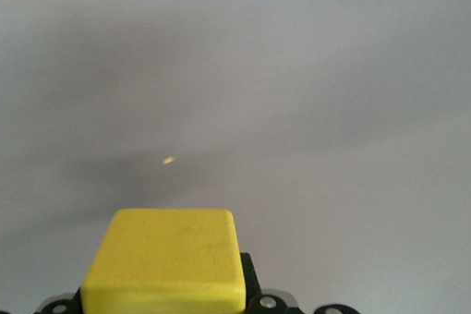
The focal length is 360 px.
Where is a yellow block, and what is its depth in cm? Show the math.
Position in the image: (163, 291)
Edge pixels: (82, 284), (244, 284)
Apparent size = 244 - 82 = 162 px
True size ≈ 4.8 cm
Distance from the camera = focal length × true size / apparent size = 360 × 4.8 / 162 = 10.7 cm
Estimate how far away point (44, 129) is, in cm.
26.1
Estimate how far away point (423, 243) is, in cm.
31.9
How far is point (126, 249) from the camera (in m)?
0.12
